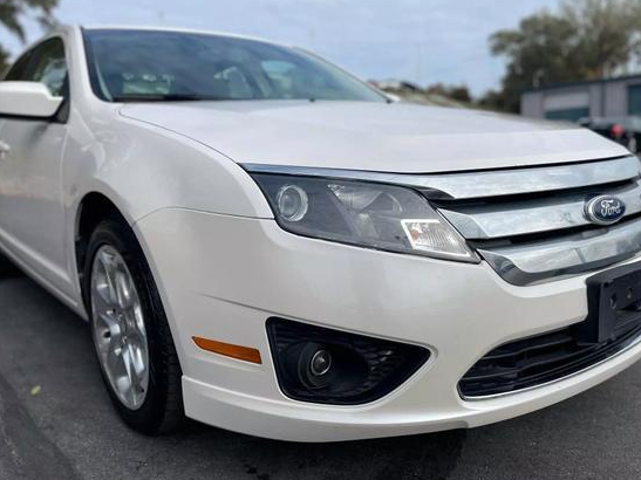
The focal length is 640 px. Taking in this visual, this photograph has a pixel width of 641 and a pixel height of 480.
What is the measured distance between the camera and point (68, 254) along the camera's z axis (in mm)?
2560

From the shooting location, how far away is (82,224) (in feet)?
7.87

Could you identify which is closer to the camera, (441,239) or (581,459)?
(441,239)

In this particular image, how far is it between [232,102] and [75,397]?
134cm

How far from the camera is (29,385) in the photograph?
262 cm

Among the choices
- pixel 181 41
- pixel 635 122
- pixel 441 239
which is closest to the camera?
pixel 441 239

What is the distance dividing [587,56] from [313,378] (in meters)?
58.6

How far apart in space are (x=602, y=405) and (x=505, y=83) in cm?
6399

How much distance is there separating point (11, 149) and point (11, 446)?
1.66m

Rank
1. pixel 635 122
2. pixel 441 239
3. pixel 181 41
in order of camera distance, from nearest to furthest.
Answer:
1. pixel 441 239
2. pixel 181 41
3. pixel 635 122

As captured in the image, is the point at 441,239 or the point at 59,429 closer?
the point at 441,239

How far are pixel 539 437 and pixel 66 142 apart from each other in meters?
2.05

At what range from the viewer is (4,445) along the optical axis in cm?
213

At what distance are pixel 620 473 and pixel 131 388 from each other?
5.11 ft

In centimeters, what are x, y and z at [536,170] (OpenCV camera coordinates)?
(61, -20, 183)

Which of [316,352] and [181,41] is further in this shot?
[181,41]

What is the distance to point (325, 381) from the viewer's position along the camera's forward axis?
1686mm

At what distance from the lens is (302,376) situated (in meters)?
1.66

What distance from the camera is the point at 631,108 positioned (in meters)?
37.7

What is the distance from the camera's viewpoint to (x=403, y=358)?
1.66 meters

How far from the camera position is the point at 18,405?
2431mm

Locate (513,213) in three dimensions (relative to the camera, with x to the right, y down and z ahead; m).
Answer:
(0.52, -0.07, 1.72)

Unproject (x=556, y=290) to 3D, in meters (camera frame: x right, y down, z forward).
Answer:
(0.63, 0.14, 1.70)
